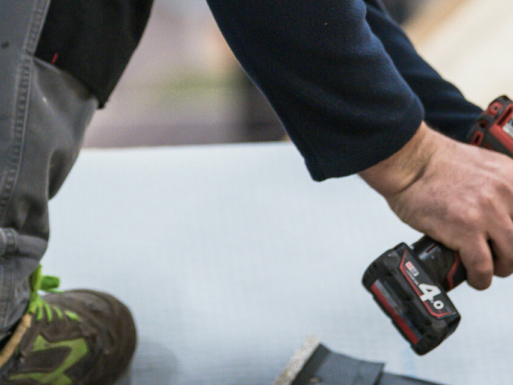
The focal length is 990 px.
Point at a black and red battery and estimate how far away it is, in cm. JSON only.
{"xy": [417, 292], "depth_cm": 70.1}
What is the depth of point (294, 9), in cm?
59.6
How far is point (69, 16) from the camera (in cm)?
72.7
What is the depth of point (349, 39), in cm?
61.1
